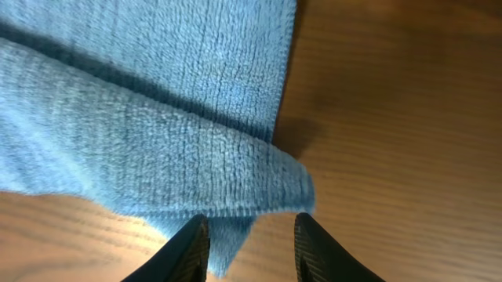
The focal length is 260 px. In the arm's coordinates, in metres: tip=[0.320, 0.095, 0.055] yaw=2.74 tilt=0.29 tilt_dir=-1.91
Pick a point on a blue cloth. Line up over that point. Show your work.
Blue cloth: pixel (159, 59)
Spot straight below the gripper: (250, 195)
Gap right in the picture: about -0.054 m
Gap up in the picture: about 0.073 m
Picture right, in the arm's axes = (cos(yaw), sin(yaw)) = (cos(2.74), sin(2.74)) = (-0.920, 0.391)
Picture up, in the arm's axes = (-sin(yaw), cos(yaw)) = (-0.391, -0.920)
Move = gap right * picture right + gap up * picture up = -0.054 * (-0.920, 0.391) + 0.073 * (-0.391, -0.920) = (0.021, -0.088) m
New position = tip + move = (0.320, 0.095) + (0.021, -0.088) = (0.341, 0.007) m
Distance to move = sqrt(0.021^2 + (-0.088)^2) = 0.090 m
Lined up before moving (within 0.02 m)? 0.090 >= 0.02, so no
